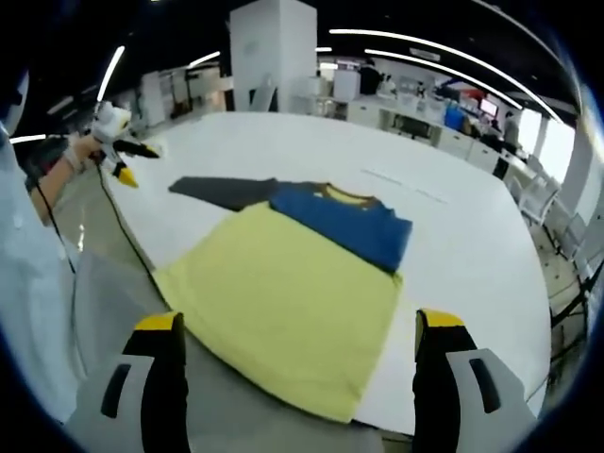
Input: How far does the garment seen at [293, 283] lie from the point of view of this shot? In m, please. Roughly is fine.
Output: 0.30
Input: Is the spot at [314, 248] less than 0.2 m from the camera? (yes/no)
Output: No.
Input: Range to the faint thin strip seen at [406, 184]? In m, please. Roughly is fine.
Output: 0.53
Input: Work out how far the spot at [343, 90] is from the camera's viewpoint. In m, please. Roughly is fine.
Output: 2.03
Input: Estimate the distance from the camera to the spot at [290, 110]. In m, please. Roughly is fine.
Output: 2.63
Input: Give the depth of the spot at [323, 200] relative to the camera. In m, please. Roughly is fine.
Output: 0.45
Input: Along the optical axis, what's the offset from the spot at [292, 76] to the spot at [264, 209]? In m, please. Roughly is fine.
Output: -1.90
